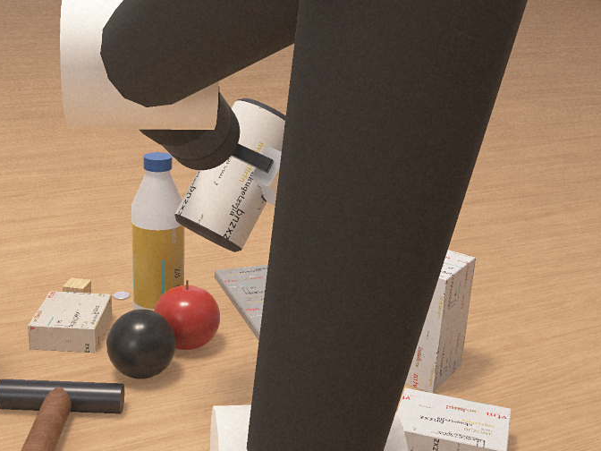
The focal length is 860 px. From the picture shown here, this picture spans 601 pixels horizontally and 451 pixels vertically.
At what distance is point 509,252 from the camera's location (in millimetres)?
1186

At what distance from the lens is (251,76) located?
2283 mm

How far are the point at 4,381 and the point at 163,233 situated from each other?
0.757 feet

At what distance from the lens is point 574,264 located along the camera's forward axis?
3.805 feet

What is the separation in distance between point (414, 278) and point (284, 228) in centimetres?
4.5

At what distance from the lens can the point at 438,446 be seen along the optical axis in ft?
2.347

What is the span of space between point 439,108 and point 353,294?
7.5 cm

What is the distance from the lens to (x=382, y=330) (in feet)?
0.962

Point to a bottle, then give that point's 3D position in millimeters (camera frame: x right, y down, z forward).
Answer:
(156, 234), at (-153, 9, 901)

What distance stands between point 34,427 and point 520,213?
0.874m

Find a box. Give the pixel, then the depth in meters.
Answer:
[71, 322], 0.864 meters

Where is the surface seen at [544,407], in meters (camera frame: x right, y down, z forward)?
(0.230, 0.172, 0.820)

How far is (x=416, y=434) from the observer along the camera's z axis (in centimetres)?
71.7

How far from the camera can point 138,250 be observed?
915 millimetres

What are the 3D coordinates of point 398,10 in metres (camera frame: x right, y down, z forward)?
(0.024, -0.053, 0.211)

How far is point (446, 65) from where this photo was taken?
221mm
